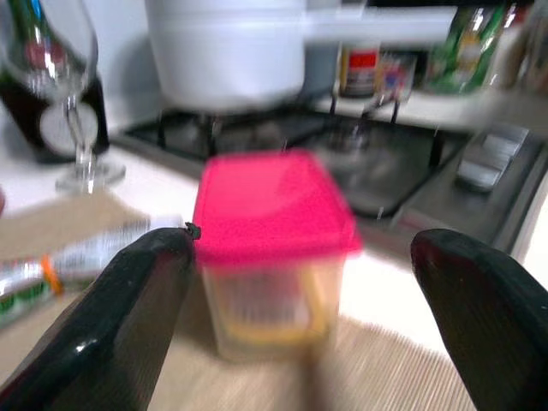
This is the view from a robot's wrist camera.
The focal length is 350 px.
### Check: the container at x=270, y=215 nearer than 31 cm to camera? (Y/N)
Y

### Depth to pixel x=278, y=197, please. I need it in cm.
16.1 cm

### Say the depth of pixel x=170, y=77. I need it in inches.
15.6 in

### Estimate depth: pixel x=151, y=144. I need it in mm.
412 mm

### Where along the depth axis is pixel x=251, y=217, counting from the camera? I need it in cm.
14.5 cm

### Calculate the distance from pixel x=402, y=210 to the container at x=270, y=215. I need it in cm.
13.4 cm

